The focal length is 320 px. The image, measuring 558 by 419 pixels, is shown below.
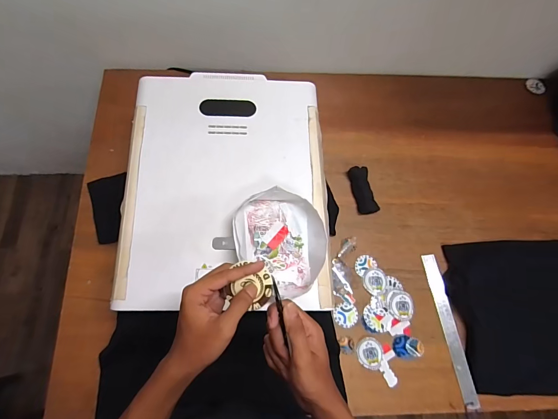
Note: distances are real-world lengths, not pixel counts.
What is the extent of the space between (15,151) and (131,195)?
145.5cm

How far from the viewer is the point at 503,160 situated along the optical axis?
3.157 feet

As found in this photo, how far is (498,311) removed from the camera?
2.494ft

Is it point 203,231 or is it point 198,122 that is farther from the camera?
point 198,122

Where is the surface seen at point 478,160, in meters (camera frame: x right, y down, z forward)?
(0.547, -0.136, 0.951)

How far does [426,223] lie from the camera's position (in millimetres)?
865

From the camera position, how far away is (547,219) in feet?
3.094

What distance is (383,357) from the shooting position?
2.399ft

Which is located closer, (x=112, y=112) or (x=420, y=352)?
(x=420, y=352)

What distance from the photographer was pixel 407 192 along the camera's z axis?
0.887 m

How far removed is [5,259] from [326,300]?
1.585 metres

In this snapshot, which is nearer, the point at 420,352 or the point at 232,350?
the point at 232,350

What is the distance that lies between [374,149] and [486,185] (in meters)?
0.316

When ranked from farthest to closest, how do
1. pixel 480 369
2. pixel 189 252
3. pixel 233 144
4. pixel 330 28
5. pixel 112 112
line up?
pixel 330 28
pixel 112 112
pixel 480 369
pixel 233 144
pixel 189 252

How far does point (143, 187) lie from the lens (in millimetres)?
601

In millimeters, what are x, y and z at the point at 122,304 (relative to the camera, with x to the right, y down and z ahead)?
(-276, 168, 529)

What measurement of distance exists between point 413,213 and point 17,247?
5.574 feet

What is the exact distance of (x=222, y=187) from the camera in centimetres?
62.7

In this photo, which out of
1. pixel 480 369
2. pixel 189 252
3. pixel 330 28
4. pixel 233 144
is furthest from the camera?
pixel 330 28

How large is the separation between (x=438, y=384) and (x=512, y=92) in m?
0.906

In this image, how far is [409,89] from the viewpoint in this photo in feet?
3.524

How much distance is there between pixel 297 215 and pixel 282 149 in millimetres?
152

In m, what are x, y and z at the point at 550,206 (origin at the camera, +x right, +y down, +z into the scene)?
(0.730, -0.008, 0.955)
